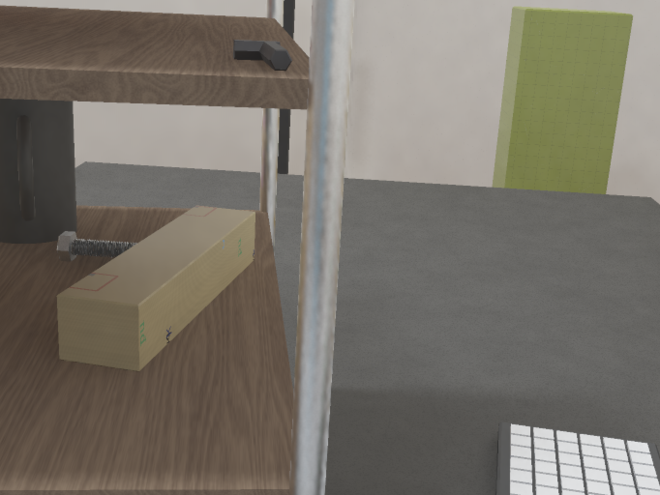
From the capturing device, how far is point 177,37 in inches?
18.61

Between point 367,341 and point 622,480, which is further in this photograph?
point 367,341

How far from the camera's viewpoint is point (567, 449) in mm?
725

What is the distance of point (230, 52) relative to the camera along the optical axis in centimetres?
39.8

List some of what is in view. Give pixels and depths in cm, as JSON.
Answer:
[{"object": "bolt", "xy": [88, 247], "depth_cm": 61.6}, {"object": "box", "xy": [154, 288], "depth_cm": 46.8}, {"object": "mug", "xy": [1, 168], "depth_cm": 63.6}, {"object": "hex key", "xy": [262, 49], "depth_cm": 35.9}]

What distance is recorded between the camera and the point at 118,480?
357 millimetres

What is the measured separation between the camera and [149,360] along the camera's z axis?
18.34 inches

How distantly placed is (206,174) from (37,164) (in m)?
1.073

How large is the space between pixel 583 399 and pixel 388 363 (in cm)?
19.2

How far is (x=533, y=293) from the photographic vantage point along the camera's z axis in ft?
3.753

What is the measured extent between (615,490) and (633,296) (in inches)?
20.92

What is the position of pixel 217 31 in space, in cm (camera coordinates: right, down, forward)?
(-6.8, -13.0, 53.5)

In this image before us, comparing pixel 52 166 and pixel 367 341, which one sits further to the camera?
pixel 367 341

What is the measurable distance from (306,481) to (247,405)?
0.275 feet

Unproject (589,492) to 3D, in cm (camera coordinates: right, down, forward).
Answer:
(19.3, 18.3, 66.4)

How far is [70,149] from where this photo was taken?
2.170 feet

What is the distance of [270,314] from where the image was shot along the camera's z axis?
54.3 centimetres
